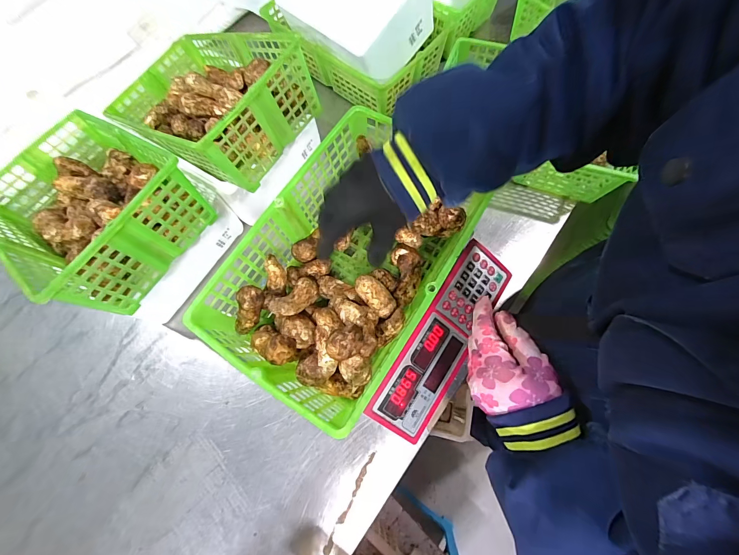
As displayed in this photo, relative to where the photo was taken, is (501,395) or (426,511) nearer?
(501,395)

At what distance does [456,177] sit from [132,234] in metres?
0.37

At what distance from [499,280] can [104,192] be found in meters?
0.61

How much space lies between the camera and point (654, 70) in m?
0.22

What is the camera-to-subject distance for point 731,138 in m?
0.15

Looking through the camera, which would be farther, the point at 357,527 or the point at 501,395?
the point at 357,527

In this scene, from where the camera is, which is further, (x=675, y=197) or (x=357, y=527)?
(x=357, y=527)

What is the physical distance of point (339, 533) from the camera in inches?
17.46

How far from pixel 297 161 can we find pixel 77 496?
2.102 ft

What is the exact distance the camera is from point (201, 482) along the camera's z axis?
18.62 inches

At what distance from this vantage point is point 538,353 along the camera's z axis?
282mm

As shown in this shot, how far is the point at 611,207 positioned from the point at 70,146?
3.374 feet

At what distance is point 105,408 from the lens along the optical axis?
0.51 meters

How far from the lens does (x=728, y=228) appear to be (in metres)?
0.15

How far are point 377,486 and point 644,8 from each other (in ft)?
1.88

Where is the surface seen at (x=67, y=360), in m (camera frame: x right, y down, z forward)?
(-0.513, 0.140, 0.539)

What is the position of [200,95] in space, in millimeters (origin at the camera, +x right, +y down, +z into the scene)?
(-260, -280, 488)

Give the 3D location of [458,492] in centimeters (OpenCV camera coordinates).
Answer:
(30.4, 74.0, 109.1)

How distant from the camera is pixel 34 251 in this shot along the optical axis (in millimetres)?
425

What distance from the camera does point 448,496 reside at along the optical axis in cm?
108.0

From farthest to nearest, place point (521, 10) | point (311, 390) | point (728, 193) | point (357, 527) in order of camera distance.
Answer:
point (521, 10)
point (357, 527)
point (311, 390)
point (728, 193)

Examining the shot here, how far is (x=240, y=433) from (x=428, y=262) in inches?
15.39

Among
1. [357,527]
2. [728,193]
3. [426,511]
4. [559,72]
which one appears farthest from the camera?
[426,511]
